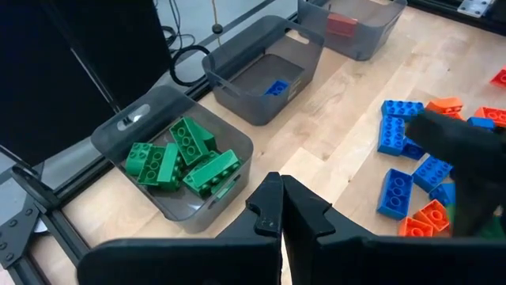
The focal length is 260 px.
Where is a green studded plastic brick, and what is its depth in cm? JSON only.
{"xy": [139, 151], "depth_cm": 39.6}
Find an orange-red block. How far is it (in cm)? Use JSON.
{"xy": [413, 228], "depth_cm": 32.2}
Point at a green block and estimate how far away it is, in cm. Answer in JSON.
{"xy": [146, 179], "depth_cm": 37.3}
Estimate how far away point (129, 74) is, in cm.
143.6
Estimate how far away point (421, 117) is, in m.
0.199
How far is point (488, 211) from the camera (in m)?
0.207
